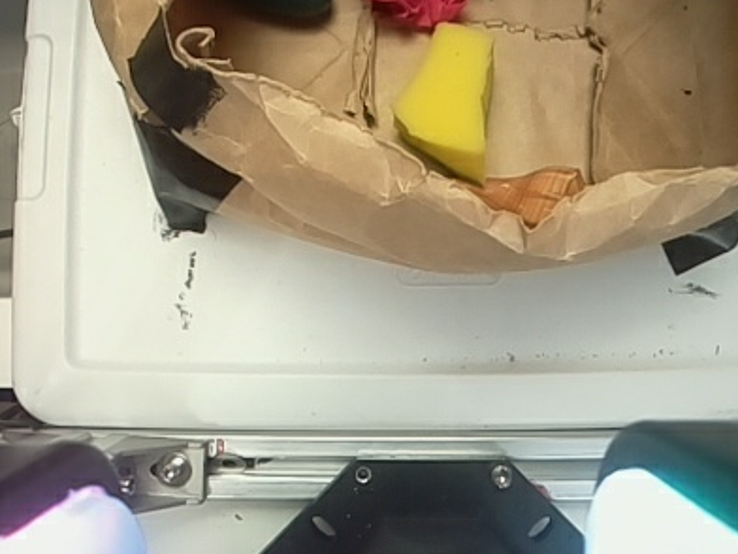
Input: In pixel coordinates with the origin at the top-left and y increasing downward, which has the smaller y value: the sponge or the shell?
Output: the sponge
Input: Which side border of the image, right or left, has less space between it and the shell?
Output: right
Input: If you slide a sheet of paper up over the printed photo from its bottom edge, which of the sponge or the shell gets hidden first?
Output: the shell
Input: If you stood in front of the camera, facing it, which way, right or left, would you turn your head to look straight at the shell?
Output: left
